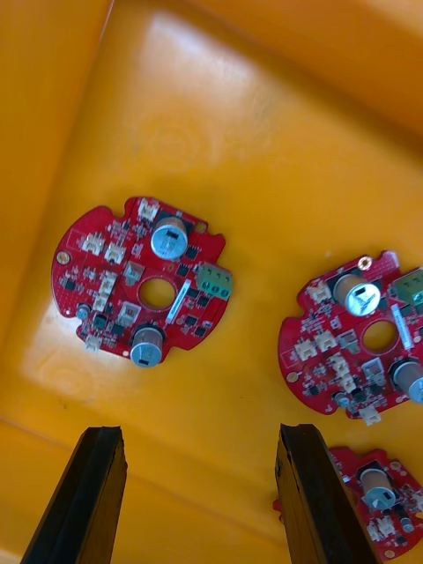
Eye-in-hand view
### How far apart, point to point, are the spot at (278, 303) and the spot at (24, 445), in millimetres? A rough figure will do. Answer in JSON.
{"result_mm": 194}

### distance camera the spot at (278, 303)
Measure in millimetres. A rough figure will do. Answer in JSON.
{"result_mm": 186}

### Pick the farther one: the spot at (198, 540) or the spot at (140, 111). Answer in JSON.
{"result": "spot at (198, 540)"}

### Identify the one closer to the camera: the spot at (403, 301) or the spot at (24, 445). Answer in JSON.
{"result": "spot at (403, 301)"}

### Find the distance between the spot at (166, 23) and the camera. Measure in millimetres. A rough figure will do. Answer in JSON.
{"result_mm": 145}

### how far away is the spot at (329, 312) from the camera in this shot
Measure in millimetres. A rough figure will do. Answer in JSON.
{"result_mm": 172}

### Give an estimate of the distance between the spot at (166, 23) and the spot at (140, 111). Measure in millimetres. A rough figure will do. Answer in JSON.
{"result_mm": 37}

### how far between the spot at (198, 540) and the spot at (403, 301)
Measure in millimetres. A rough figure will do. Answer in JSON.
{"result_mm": 215}

